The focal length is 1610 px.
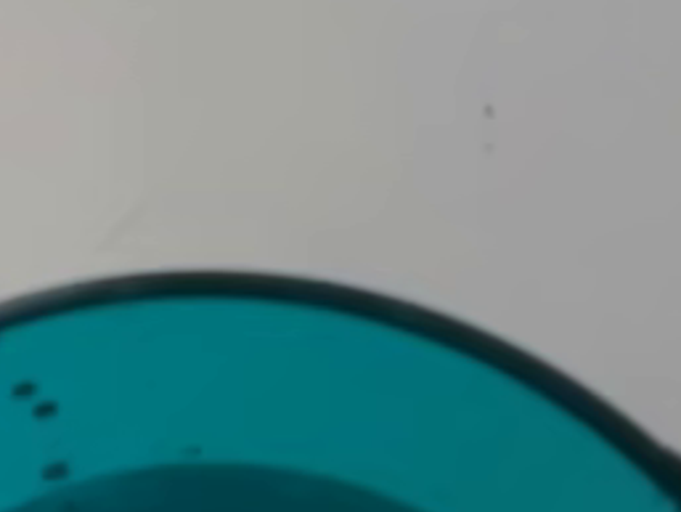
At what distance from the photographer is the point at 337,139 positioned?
1.037ft

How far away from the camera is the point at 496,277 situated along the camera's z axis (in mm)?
299

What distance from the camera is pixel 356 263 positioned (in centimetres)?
30.2

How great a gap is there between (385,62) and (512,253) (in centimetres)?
4.9

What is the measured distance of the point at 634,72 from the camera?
319mm

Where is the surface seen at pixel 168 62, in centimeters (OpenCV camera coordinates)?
(-3.5, -3.9, 32.7)

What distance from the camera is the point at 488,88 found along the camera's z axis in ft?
1.05

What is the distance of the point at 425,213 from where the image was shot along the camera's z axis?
1.006 feet

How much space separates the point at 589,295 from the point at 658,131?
0.04 m

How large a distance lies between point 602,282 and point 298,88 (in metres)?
0.07

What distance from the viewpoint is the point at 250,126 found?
1.045 feet

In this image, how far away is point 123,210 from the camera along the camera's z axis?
30.9 centimetres

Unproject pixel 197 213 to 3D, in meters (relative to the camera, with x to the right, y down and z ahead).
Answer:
(-0.027, -0.008, 0.308)

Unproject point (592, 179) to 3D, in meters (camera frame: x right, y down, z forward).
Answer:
(0.046, -0.014, 0.308)

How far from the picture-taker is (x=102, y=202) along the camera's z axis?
31.1 cm
